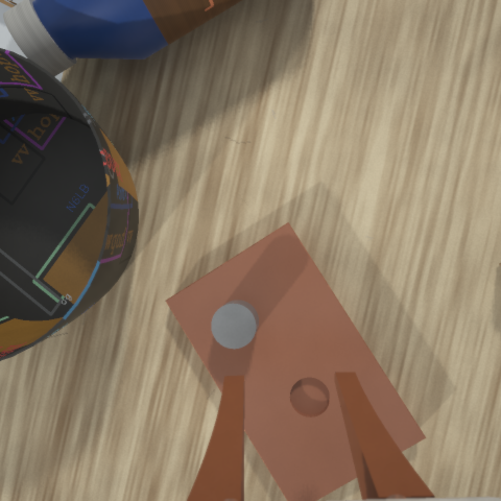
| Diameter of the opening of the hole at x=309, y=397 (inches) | 0.7 in |
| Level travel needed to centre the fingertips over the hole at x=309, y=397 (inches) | 0.9 in |
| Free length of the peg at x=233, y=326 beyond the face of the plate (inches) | 0.6 in |
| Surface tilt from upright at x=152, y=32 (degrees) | 11° |
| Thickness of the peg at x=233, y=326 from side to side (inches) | 0.8 in |
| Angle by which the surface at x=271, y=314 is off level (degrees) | 0° |
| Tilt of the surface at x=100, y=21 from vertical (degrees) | 35° |
